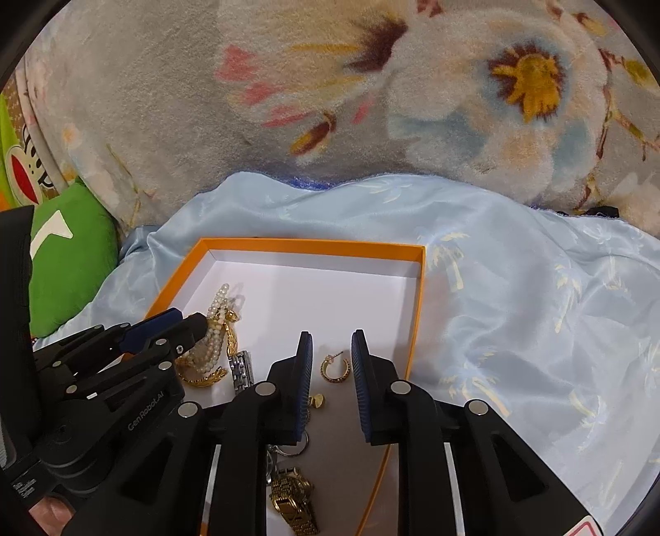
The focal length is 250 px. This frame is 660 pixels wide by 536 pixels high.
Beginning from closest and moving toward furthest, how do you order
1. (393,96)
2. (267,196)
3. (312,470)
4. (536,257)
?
(312,470) < (536,257) < (393,96) < (267,196)

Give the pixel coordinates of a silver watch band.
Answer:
(241, 373)

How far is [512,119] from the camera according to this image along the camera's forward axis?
13.5 cm

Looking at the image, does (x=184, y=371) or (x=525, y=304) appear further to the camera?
(x=184, y=371)

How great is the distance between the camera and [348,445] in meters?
0.116

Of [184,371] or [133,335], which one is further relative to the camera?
[184,371]

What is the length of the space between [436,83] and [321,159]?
126 millimetres

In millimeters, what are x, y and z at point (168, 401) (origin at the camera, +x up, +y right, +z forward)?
(-51, -67, 80)

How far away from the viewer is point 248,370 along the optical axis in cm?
15.4

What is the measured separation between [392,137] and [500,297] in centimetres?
15.5

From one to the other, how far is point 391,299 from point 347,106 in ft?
0.514

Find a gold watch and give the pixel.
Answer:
(295, 503)

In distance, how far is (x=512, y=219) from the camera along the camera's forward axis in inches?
5.79

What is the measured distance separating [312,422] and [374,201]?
15.4 centimetres

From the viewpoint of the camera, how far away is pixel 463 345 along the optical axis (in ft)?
0.452

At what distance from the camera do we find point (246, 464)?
1.85 inches

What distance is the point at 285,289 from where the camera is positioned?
0.196 metres

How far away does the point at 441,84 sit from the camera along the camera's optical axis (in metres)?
0.138

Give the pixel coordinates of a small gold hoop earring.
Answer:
(335, 370)

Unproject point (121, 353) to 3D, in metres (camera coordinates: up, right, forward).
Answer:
(-0.048, -0.132, 0.114)
